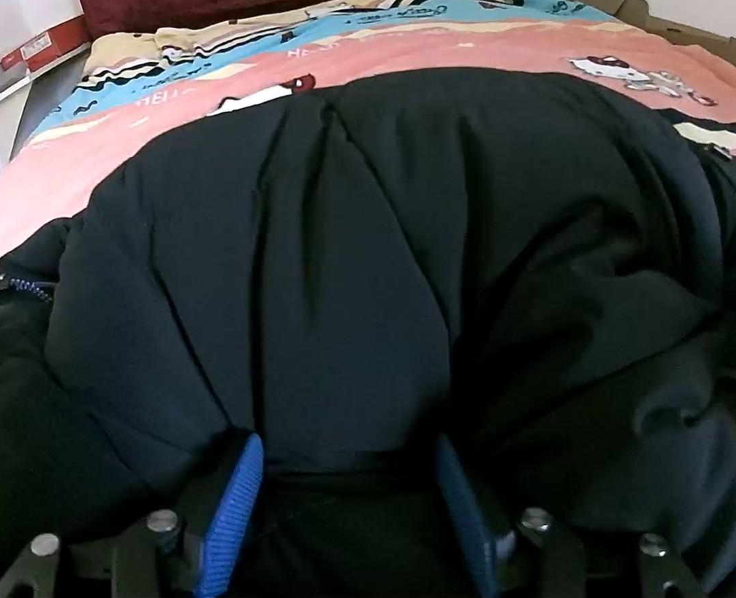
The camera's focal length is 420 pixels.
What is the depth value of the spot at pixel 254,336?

11 cm

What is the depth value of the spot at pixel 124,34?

96 cm

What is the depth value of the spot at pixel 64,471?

8 cm

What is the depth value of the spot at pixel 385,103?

13 cm

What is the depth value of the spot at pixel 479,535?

7 cm

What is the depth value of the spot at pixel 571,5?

82 cm

